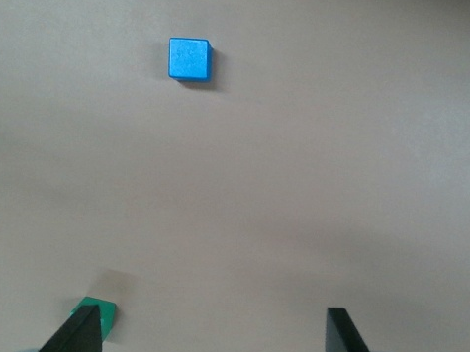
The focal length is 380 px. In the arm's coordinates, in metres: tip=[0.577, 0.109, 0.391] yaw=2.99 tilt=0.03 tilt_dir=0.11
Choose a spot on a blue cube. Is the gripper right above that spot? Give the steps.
Blue cube: at (191, 54)
Where the gripper would land: (240, 185)
Gap right in the image ≈ -0.058 m
Gap up in the image ≈ 0.173 m
Image right, in the arm's axes = (cos(yaw), sin(yaw)) = (cos(2.99), sin(2.99)) = (-0.989, 0.151)
Image up, in the arm's axes = (-sin(yaw), cos(yaw)) = (-0.151, -0.989)
Move = gap right × image right + gap up × image up = -0.058 × (-0.989, 0.151) + 0.173 × (-0.151, -0.989) = (0.031, -0.180) m
New position = tip + move = (0.577, 0.109) + (0.031, -0.180) = (0.608, -0.071) m
Distance to move = √(0.031² + (-0.180)²) = 0.183 m
Lined up (within 0.02 m)? 0.183 ≥ 0.02, so no
